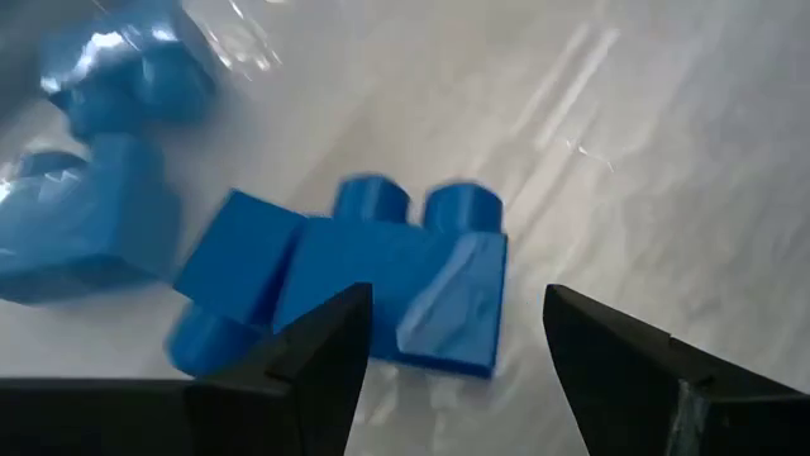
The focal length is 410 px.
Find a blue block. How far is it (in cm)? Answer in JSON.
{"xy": [89, 210], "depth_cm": 14.8}
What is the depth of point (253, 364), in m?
0.064
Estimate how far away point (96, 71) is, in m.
0.177
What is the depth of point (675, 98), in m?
0.164
